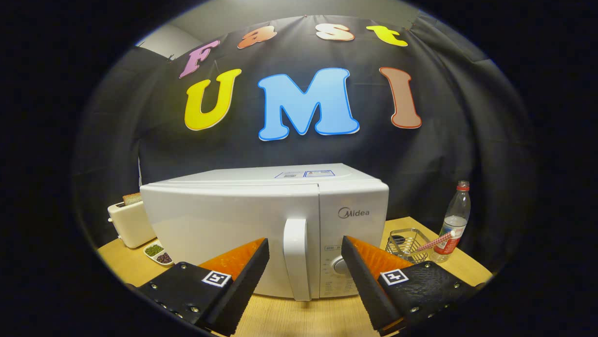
Q1. If I'm looking through this camera, how far away is the knob located at (339, 265)?
A1. 0.146 m

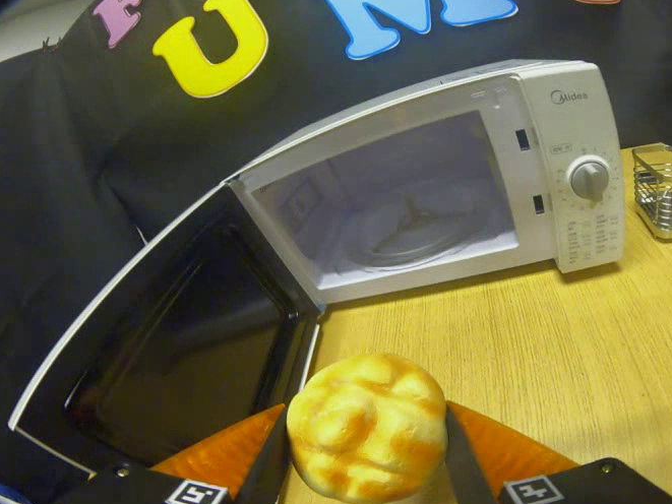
Q2. If I'm looking through this camera, how far away is the white microwave located at (569, 165)?
A2. 0.222 m

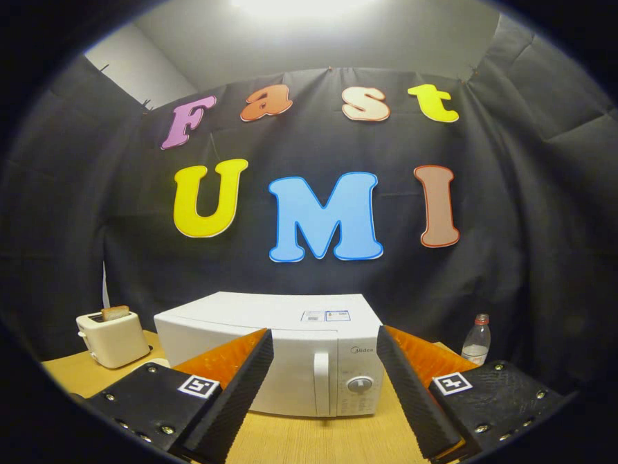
Q3. If I'm looking through this camera, how far away is the round knob located at (360, 386)?
A3. 0.259 m

